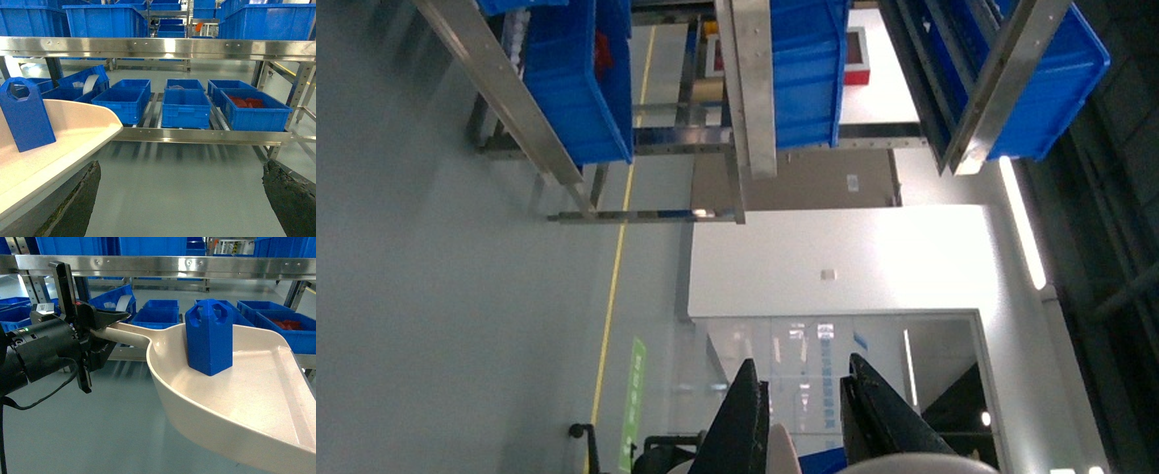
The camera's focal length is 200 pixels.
[INFO] gripper advance to level with the tray near x=64, y=134: 16.8 cm
[INFO] the tray near x=64, y=134 left-right relation to gripper: left
